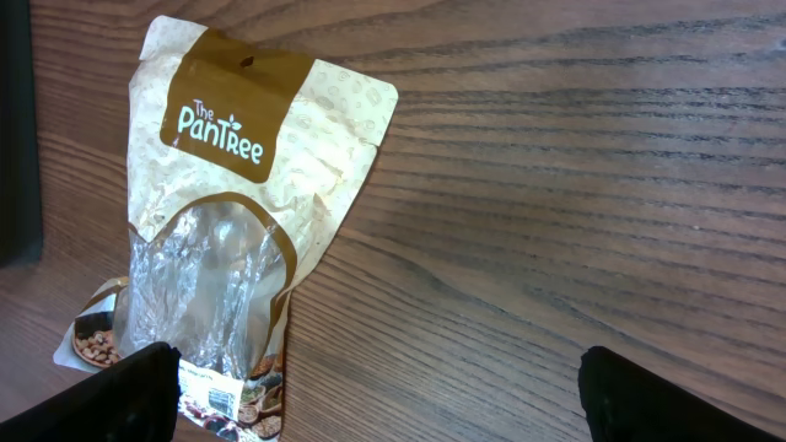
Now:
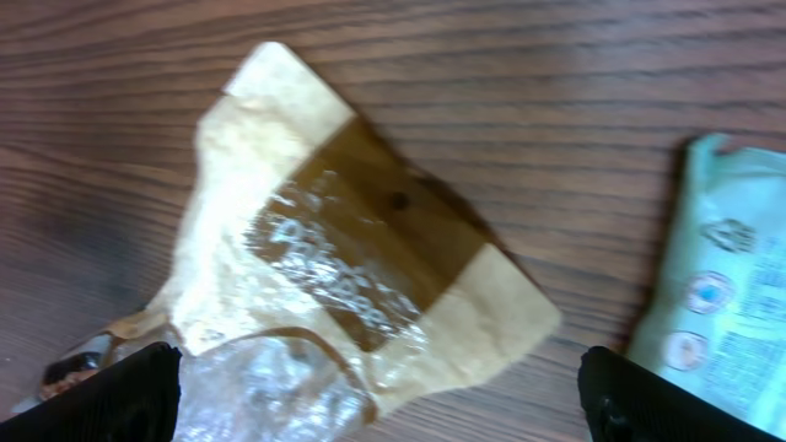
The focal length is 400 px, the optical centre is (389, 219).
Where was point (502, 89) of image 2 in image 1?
[677, 191]
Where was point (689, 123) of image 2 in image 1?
out of view
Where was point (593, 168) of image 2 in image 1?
[773, 282]
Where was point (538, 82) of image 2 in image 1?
[719, 190]
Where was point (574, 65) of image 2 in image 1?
[763, 179]
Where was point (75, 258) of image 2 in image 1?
hidden
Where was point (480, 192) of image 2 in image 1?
[637, 285]
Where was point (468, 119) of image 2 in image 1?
[635, 214]
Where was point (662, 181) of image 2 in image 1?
out of view
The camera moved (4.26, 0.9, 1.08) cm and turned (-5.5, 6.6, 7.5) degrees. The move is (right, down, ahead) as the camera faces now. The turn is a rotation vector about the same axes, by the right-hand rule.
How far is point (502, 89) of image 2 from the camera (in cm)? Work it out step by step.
Match in image 1: (677, 191)
Lens distortion: small
Without the rotation = (677, 191) rotated by (5.5, -6.6, -7.5) degrees = (608, 123)
Parallax in x = 608 - 502 = 106 px
Pixels from centre = 608 - 389 = 219 px
Depth = (focal length * move right - pixels from centre * move ahead) / parallax = (400 * 4.26 - 219 * 1.08) / 106 = (1704 - 236.52) / 106 = 1467.48 / 106 = 13.8 cm
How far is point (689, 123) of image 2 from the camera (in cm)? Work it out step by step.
Match in image 1: out of view, so can't triangulate
Depth: about 12.3 cm
